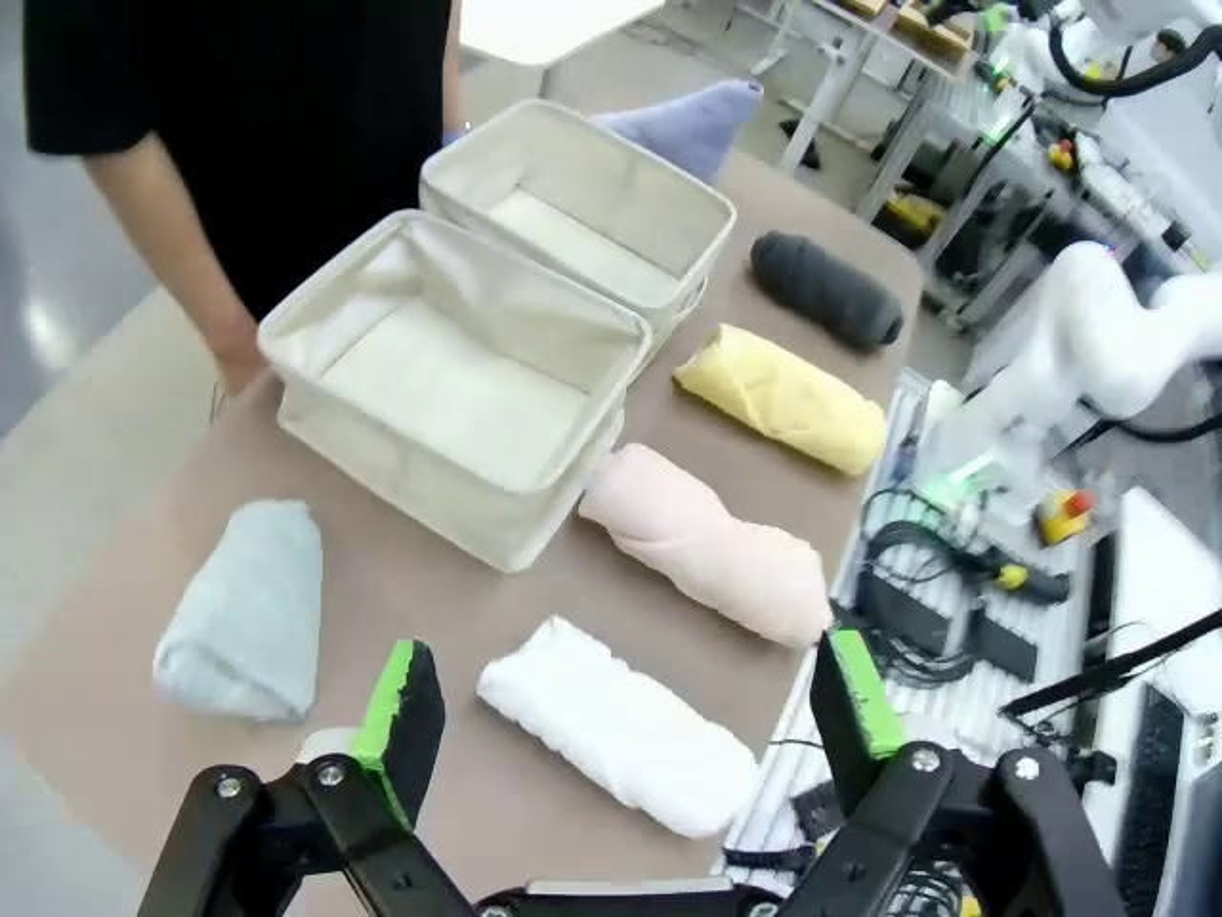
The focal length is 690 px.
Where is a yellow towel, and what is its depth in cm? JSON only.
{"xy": [749, 377], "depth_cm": 67.9}
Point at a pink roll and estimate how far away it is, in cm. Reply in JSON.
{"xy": [739, 568], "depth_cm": 56.5}
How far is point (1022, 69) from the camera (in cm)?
169.6
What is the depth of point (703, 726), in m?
0.499
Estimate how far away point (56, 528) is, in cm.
126.1
